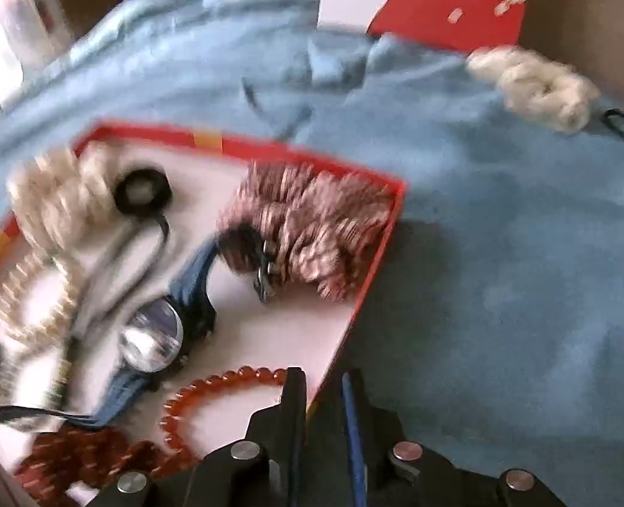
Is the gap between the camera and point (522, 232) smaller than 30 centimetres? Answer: yes
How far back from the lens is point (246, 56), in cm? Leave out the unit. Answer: 36.4
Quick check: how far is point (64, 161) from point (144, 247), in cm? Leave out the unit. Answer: 10.7
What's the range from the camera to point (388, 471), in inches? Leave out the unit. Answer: 2.8
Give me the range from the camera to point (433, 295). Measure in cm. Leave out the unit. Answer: 18.1
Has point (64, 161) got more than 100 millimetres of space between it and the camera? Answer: yes
